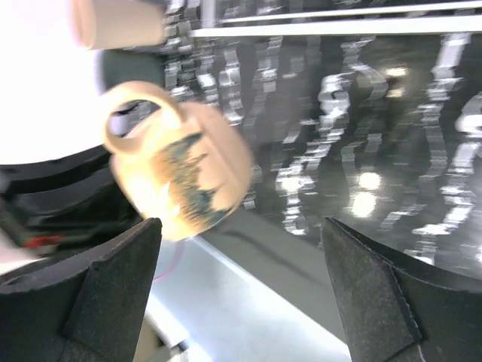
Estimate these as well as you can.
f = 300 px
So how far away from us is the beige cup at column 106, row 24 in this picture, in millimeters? The camera sees the beige cup at column 106, row 24 at a depth of 413 millimeters.
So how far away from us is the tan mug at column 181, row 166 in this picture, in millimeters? The camera sees the tan mug at column 181, row 166 at a depth of 196 millimeters.
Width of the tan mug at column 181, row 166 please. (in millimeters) Side to side, the width of the tan mug at column 181, row 166 is about 90 millimeters.
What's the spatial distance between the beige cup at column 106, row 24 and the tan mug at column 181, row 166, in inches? The distance of the beige cup at column 106, row 24 from the tan mug at column 181, row 166 is about 13.5 inches.
